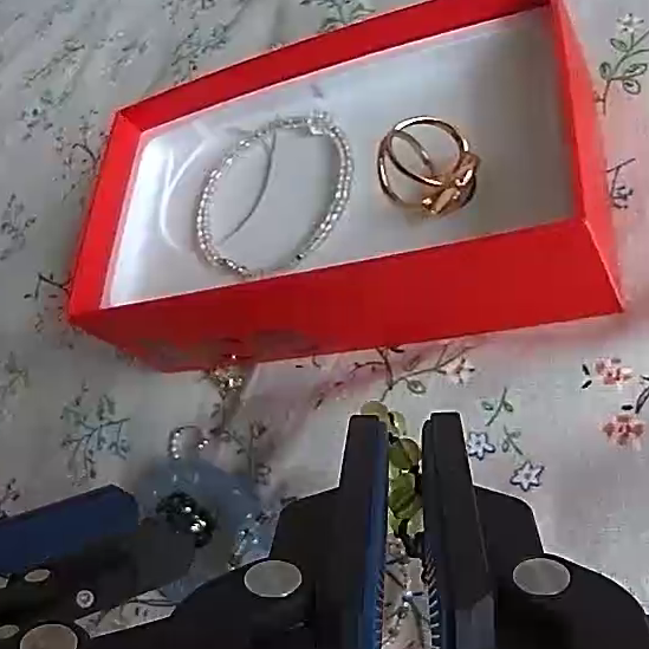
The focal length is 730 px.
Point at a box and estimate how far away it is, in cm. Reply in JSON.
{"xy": [355, 293], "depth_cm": 20.3}
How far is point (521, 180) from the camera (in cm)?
20.0
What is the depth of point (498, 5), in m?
0.22
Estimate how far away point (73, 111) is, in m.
0.39
